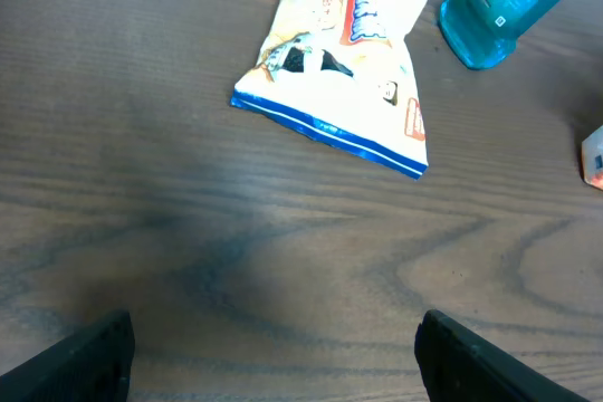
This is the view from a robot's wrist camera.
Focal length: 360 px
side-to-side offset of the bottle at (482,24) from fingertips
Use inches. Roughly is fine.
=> It's 7 inches right.
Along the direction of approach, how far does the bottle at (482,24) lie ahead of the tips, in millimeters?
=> Estimated 268 millimeters.
